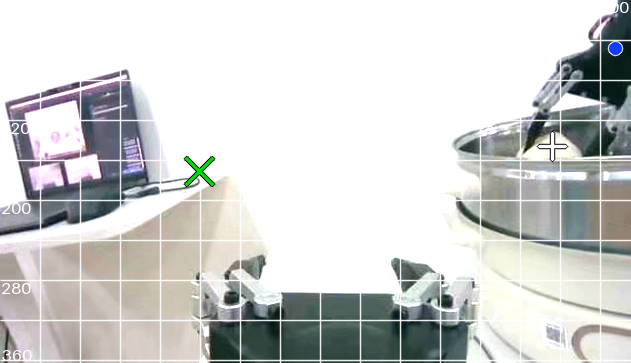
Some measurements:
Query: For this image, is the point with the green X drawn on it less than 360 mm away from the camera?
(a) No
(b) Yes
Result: (a)
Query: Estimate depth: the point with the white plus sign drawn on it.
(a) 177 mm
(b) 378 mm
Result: (b)
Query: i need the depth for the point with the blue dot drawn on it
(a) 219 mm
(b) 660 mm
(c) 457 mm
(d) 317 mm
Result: (d)
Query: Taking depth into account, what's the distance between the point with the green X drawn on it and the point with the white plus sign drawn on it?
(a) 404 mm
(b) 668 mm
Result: (b)
